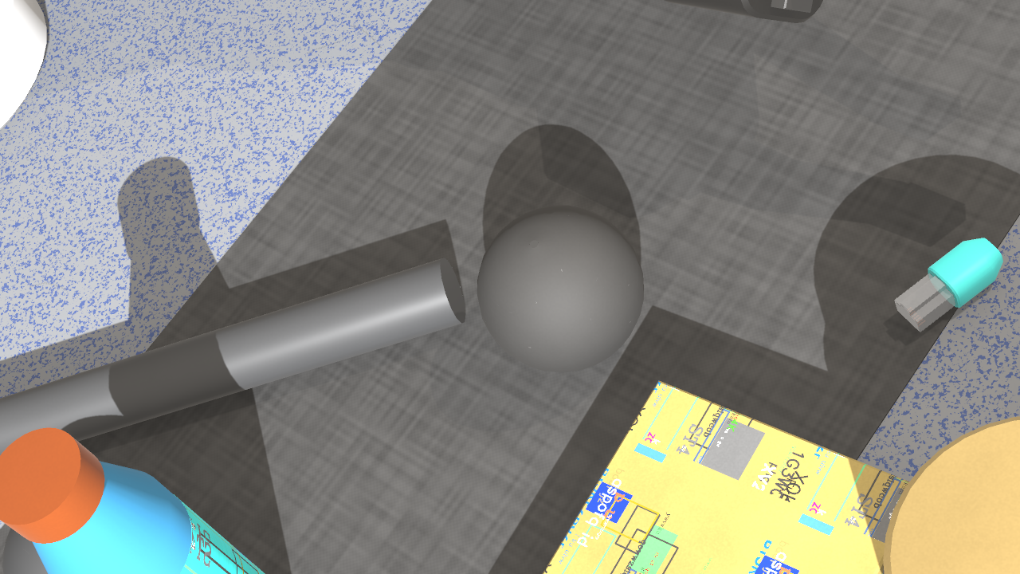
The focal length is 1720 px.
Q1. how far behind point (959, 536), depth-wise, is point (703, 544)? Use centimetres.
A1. 10 centimetres

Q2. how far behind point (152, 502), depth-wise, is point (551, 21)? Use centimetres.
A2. 18 centimetres

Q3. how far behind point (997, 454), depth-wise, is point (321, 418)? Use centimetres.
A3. 21 centimetres

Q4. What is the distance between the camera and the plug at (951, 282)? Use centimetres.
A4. 55 centimetres

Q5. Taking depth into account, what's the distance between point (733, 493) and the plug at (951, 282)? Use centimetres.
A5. 11 centimetres

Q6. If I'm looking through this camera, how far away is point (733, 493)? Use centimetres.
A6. 51 centimetres

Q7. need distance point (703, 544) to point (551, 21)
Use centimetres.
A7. 26 centimetres

